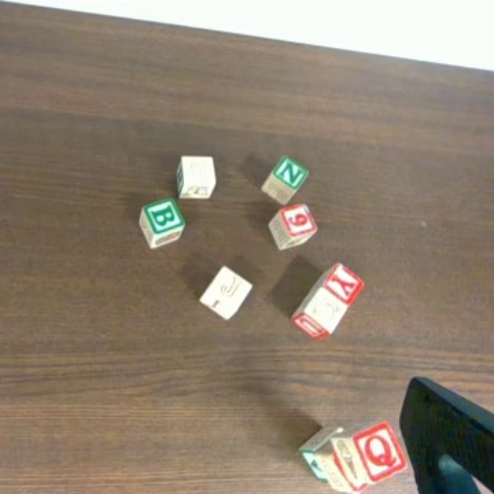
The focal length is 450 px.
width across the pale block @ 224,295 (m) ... 0.029
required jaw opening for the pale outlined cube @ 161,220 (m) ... 0.039
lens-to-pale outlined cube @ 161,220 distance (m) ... 0.395
